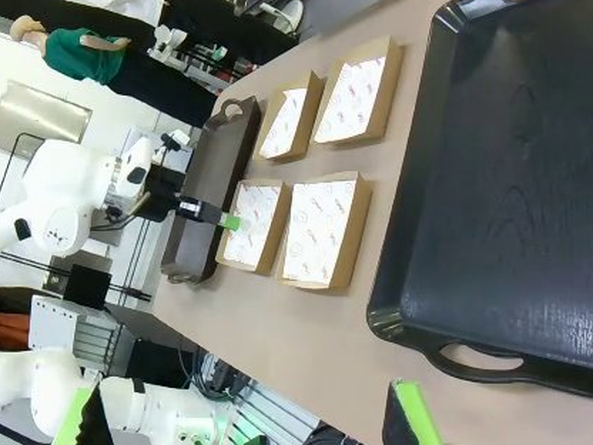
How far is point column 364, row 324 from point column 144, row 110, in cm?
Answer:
402.6 cm or so.
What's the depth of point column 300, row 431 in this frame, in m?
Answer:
Roughly 0.811 m from the viewpoint.
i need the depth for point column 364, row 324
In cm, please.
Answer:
Looks like 55.7 cm.
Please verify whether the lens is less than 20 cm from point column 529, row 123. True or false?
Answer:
False.
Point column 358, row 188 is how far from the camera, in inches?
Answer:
That's 24.4 in.
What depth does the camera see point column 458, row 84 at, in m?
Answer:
Somewhere near 0.538 m.
